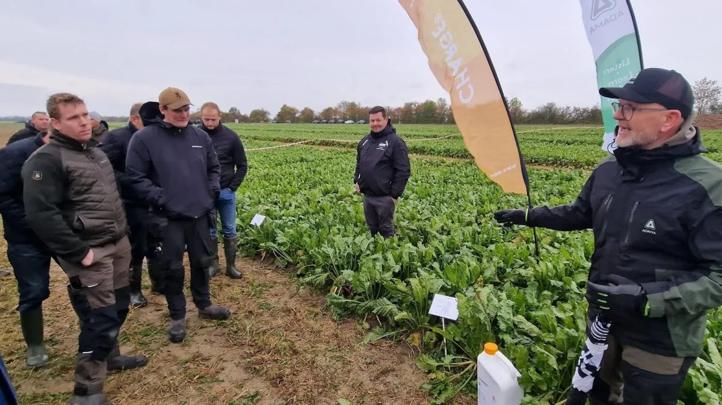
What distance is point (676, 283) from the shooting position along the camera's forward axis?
1799mm

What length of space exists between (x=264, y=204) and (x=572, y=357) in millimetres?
6669

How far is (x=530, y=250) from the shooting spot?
5.15 meters

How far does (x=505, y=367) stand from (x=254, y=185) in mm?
9516

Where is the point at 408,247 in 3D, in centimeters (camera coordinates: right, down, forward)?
(64, 61, 492)

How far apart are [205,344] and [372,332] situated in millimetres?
1799

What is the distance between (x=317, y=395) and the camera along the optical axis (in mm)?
3189

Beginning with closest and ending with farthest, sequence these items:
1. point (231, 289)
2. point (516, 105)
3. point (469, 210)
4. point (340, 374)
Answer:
point (340, 374), point (231, 289), point (469, 210), point (516, 105)

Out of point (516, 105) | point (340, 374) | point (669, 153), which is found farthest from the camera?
point (516, 105)

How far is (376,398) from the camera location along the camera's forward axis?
3.17 metres

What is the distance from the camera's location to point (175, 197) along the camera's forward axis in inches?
146

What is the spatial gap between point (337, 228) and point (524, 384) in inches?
149

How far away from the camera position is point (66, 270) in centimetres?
288

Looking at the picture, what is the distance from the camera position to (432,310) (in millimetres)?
3510

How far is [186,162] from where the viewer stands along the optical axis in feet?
12.4

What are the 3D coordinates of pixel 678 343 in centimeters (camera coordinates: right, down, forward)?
(164, 73, 189)

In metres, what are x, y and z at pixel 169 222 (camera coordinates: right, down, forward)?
(-1.98, 0.21, 3.79)

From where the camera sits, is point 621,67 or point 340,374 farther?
point 621,67

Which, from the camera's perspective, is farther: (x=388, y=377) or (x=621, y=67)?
(x=621, y=67)

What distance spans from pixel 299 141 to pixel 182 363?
3179 cm

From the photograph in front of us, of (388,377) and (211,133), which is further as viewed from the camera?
(211,133)

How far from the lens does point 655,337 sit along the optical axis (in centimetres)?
194

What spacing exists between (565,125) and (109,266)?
204 feet
